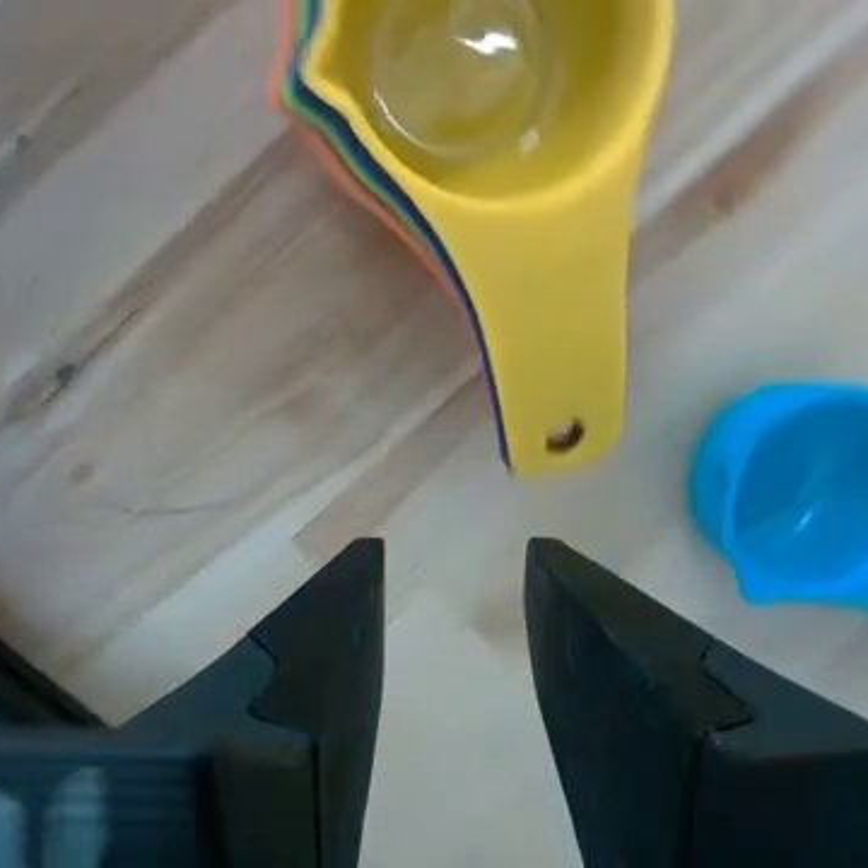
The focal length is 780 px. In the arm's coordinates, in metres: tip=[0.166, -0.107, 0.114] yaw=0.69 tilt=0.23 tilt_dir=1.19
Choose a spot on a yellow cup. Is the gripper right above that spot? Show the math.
Yellow cup: at (497, 97)
Where the gripper would land: (343, 403)
Gap right in the picture ~ 0.031 m
Gap up in the picture ~ 0.077 m
Picture right, in the arm's axes = (cos(yaw), sin(yaw)) = (cos(0.69), sin(0.69)) = (0.771, 0.637)
Picture up, in the arm's axes = (-sin(yaw), cos(yaw)) = (-0.637, 0.771)
Move = gap right * picture right + gap up * picture up = 0.031 * (0.771, 0.637) + 0.077 * (-0.637, 0.771) = (-0.025, 0.079) m
Target = tip + move = (0.166, -0.107) + (-0.025, 0.079) = (0.141, -0.028) m
Length of the move = sqrt((-0.025)**2 + 0.079**2) = 0.083 m
Lined up (within 0.02 m)? 0.083 >= 0.02, so no
